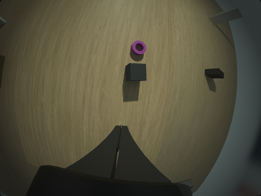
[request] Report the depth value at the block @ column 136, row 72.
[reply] The block @ column 136, row 72 has a depth from the camera of 30.4 cm.
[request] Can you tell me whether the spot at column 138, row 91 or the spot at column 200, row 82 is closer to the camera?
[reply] Looking at the spot at column 138, row 91 and the spot at column 200, row 82, what sits nearer the lens is the spot at column 138, row 91.
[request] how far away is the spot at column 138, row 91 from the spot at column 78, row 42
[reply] The distance of the spot at column 78, row 42 from the spot at column 138, row 91 is about 28.4 cm.
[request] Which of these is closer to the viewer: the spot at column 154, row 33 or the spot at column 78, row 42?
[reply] Depth-wise, of the spot at column 154, row 33 and the spot at column 78, row 42, the nearer is the spot at column 78, row 42.
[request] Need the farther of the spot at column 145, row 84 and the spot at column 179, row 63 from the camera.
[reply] Of the spot at column 145, row 84 and the spot at column 179, row 63, the one farther from the camera is the spot at column 179, row 63.
